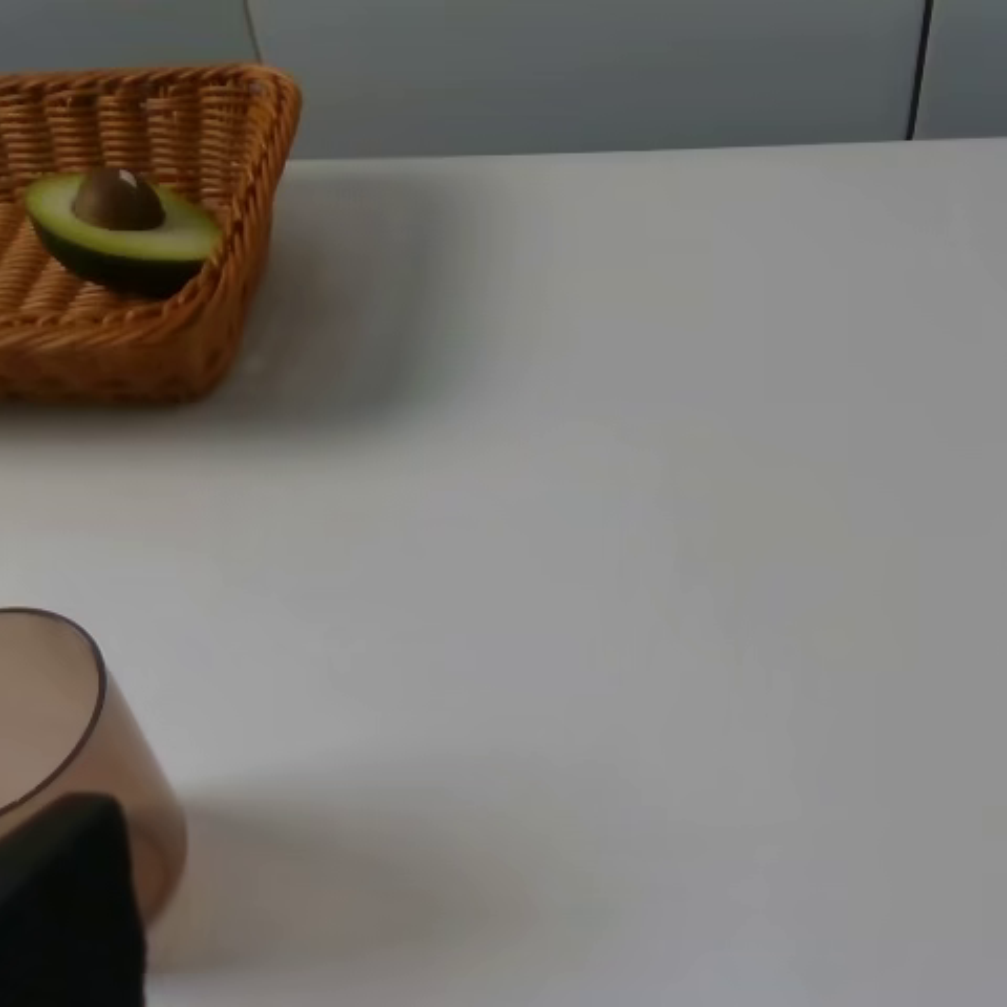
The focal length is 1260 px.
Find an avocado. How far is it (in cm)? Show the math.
Position in the image: (124, 231)
Endpoints: (90, 279), (140, 180)
Apparent size = √((140 - 90)² + (279 - 180)²) = 111 px
Real size ≈ 4.8 cm
Depth = focal length × real size / apparent size = 1260 × 4.8 / 111 = 54.5 cm
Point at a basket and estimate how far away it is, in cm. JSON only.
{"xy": [3, 324], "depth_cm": 48.7}
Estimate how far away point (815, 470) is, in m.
0.501
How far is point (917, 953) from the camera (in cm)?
37.4
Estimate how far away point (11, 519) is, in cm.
50.6
